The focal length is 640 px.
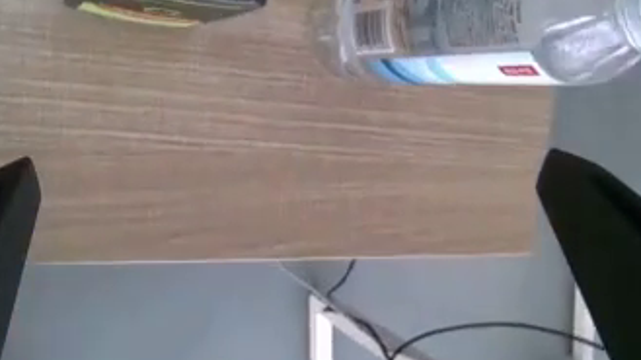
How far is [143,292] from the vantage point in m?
1.040

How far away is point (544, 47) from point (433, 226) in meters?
0.199

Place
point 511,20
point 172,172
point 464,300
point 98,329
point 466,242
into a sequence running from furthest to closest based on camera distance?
point 464,300
point 98,329
point 466,242
point 172,172
point 511,20

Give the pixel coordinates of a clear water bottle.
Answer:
[550,2]

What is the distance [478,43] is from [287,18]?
5.05 inches

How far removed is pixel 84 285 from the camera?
3.247 feet

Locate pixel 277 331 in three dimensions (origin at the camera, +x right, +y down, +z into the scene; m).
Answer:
(-0.081, 0.284, 1.184)

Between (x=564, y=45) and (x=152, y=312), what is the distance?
949mm

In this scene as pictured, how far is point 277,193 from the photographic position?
13.82 inches

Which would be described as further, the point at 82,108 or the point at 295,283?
the point at 295,283

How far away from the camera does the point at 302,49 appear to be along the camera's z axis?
34.8cm

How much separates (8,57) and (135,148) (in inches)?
2.84

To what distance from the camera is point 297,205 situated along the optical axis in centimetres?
35.8

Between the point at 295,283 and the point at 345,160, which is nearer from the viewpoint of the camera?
the point at 345,160

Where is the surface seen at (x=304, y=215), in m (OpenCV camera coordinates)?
(-0.010, 0.020, 0.362)

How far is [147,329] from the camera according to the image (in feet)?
3.468

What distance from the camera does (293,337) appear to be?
3.946 feet

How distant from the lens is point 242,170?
1.115ft
